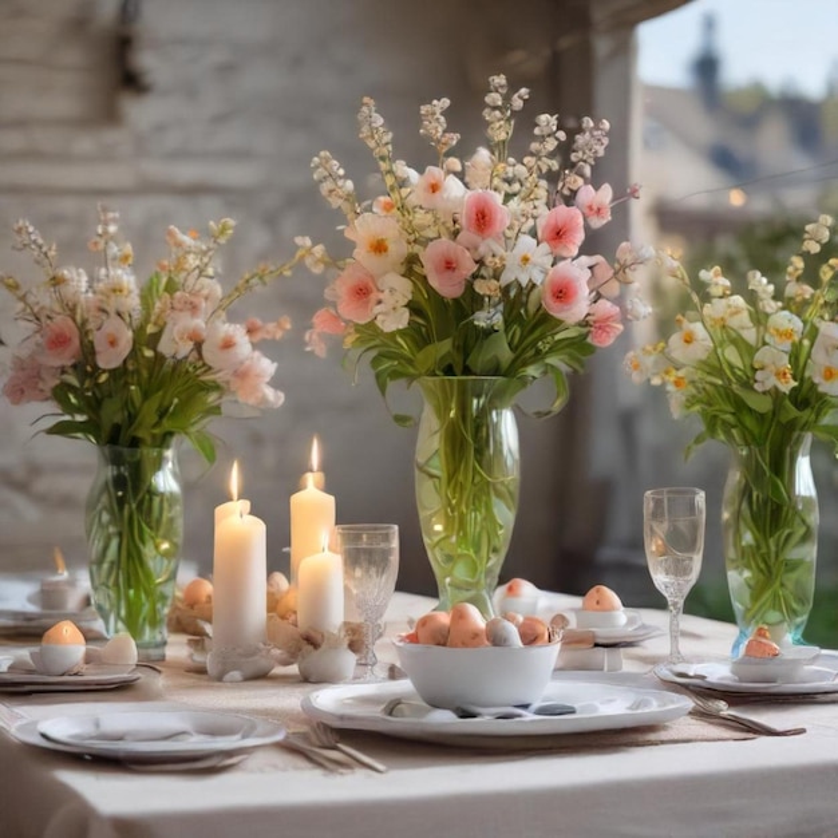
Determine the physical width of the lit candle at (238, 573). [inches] The true width of the lit candle at (238, 573) is 2.3in.
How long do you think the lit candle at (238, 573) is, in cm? The longest visible dimension of the lit candle at (238, 573) is 19.9cm.
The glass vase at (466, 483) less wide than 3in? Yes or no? No.
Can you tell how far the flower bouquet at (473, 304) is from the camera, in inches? The range from the camera to the flower bouquet at (473, 304) is 97.9in.
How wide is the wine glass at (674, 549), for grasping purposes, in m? A gripper closing on the wine glass at (674, 549) needs an opening of about 0.061m.
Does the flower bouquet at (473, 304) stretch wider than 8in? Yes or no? Yes.
